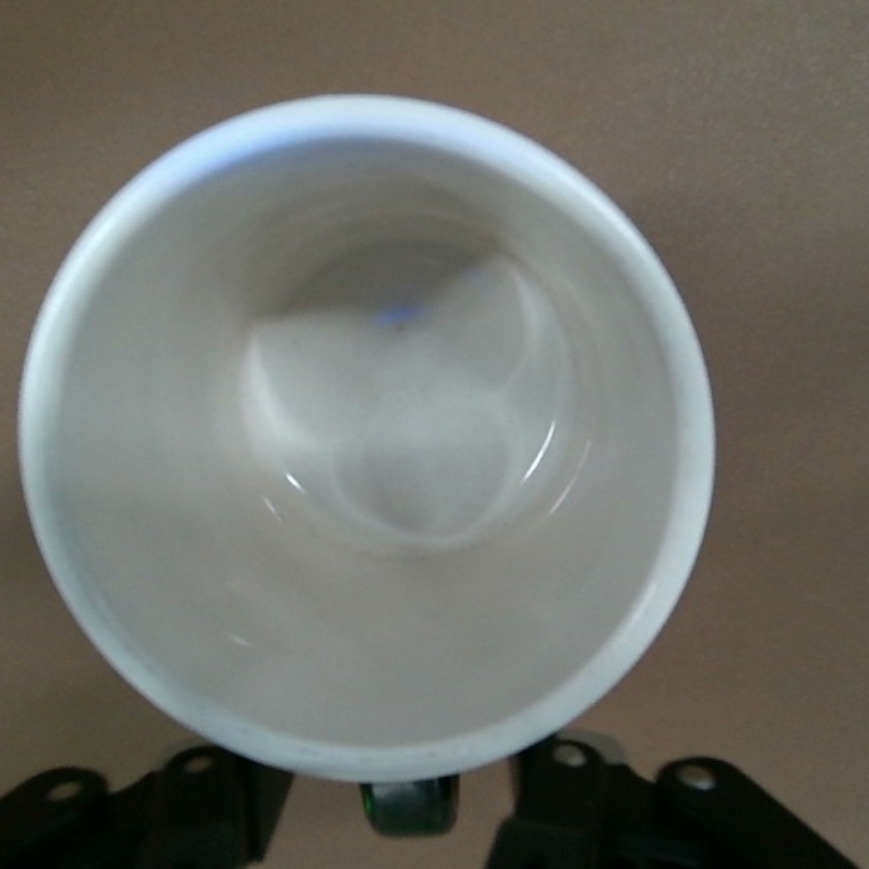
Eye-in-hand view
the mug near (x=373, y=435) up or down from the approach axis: up
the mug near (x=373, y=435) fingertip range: 6.2 cm
